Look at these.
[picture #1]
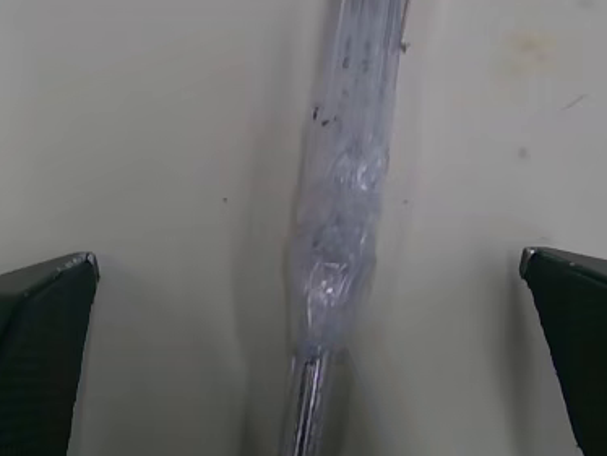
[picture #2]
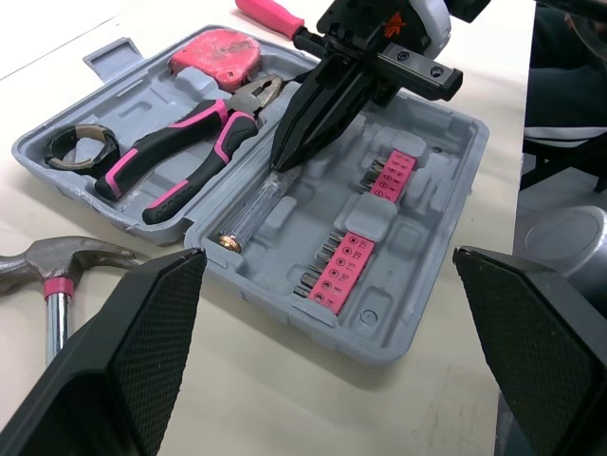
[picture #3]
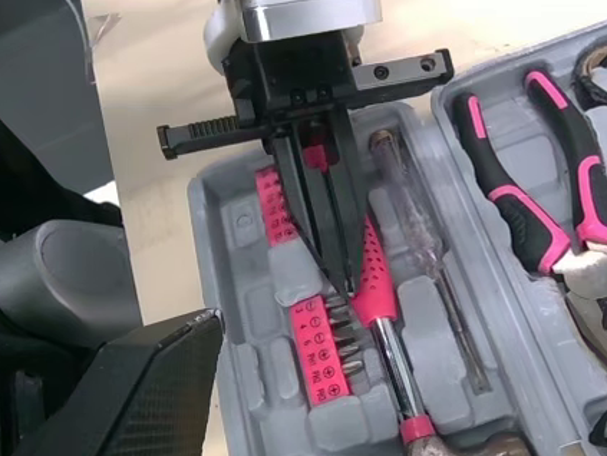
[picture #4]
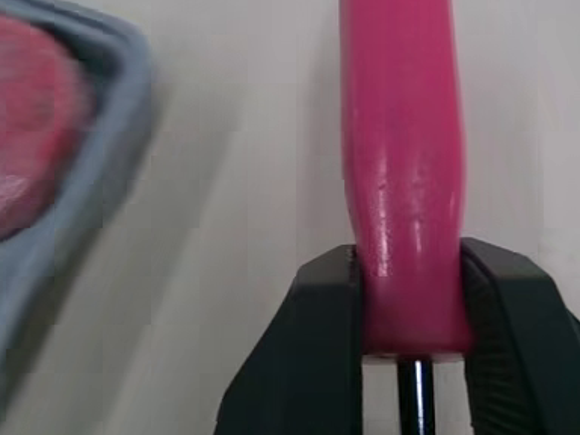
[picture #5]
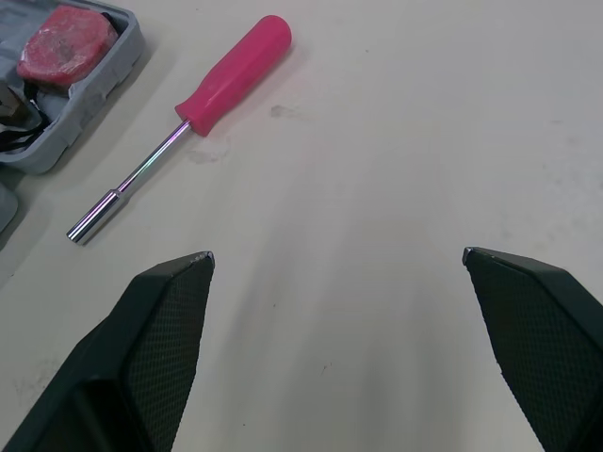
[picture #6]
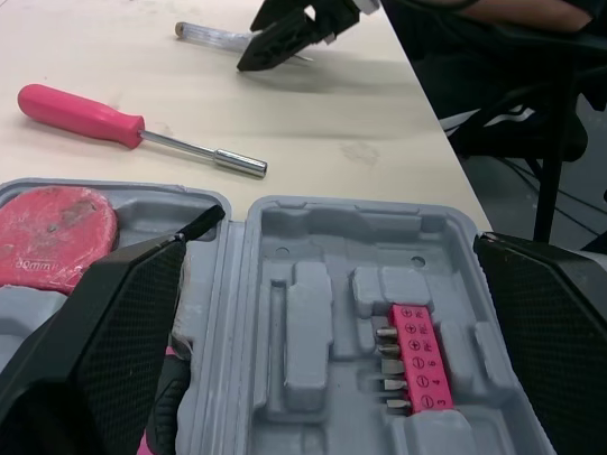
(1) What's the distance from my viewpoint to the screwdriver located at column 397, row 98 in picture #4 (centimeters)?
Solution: 9.8 centimeters.
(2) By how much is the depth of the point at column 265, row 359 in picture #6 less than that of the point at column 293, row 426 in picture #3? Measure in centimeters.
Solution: 5.2 centimeters.
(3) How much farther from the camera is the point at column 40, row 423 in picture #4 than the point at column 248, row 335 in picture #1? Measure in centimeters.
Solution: 2.5 centimeters.
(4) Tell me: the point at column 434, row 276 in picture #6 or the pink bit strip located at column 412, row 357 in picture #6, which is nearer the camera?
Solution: The pink bit strip located at column 412, row 357 in picture #6.
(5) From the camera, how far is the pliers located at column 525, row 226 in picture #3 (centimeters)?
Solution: 23.4 centimeters.
